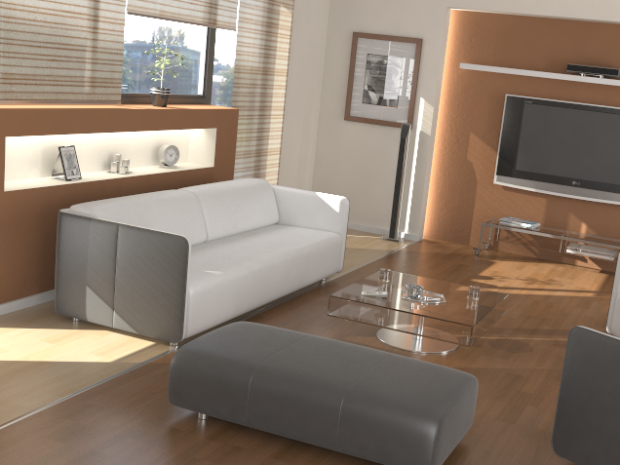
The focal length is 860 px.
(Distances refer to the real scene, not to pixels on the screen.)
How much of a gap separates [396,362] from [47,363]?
183cm

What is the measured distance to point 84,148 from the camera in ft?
19.9

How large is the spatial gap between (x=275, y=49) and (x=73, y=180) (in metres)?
2.79

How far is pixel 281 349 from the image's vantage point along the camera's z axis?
13.1 feet

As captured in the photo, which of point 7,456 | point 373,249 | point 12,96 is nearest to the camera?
point 7,456

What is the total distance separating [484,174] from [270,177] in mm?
2138

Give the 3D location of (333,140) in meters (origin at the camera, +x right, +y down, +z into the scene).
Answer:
(0.25, -0.95, 8.95)

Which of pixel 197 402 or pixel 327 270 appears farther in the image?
pixel 327 270

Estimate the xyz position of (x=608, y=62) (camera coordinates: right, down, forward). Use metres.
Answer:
(2.79, -1.59, 7.90)

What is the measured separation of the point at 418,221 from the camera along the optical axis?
867 centimetres

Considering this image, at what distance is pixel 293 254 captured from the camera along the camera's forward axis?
19.5 ft

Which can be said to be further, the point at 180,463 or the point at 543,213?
the point at 543,213

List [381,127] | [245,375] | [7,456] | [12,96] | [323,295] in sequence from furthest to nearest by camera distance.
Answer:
[381,127]
[323,295]
[12,96]
[245,375]
[7,456]

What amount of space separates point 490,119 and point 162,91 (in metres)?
3.48

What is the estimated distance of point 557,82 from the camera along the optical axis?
814 centimetres

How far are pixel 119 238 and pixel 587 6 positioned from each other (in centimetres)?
497

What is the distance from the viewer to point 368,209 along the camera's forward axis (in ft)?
29.2

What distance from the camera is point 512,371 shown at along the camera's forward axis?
198 inches

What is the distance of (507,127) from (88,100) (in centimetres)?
421

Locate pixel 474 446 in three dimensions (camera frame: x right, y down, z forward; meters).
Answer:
(0.76, 0.99, 3.95)

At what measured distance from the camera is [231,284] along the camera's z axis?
17.2 ft

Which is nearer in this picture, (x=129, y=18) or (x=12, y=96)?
(x=12, y=96)

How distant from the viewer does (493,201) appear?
856 centimetres
